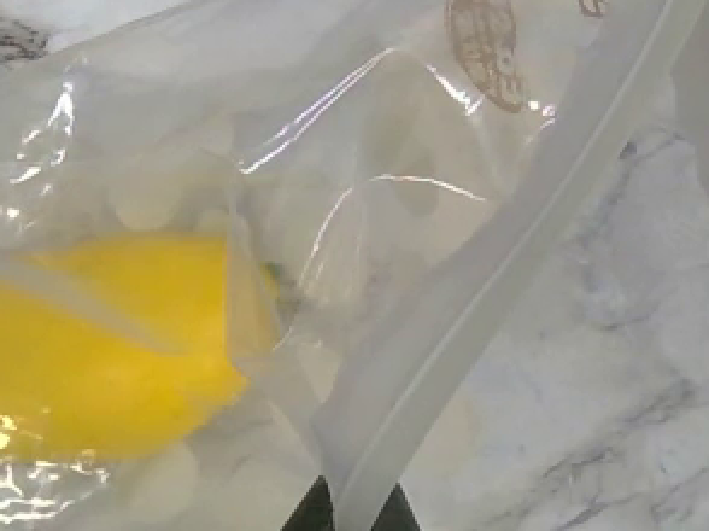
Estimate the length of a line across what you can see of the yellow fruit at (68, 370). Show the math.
Real size ≈ 6.2 cm
Edges: (62, 250), (74, 460)
Size in pixels = √((74 − 62)² + (460 − 250)²) = 210 px
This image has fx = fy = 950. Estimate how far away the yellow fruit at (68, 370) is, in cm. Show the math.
Distance = focal length × real size ÷ size in pixels = 950 × 6.2 ÷ 210 = 28.0 cm
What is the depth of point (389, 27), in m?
0.305
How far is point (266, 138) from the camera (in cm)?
30.3
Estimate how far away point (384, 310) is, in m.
0.324
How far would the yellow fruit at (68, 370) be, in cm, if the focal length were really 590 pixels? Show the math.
Distance = focal length × real size ÷ size in pixels = 590 × 6.2 ÷ 210 = 17.4 cm
